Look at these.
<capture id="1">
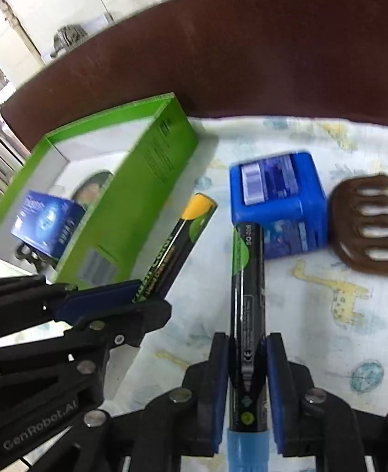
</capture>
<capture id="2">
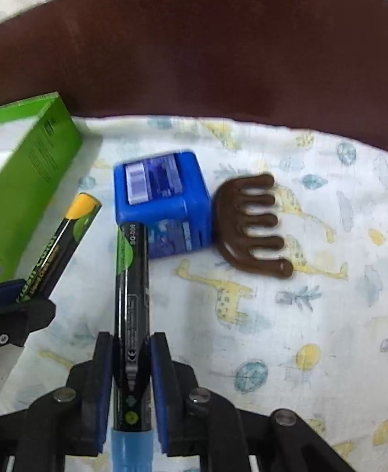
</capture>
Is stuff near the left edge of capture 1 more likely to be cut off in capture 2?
Yes.
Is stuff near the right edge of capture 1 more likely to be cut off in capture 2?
No.
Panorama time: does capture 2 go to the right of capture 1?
Yes.
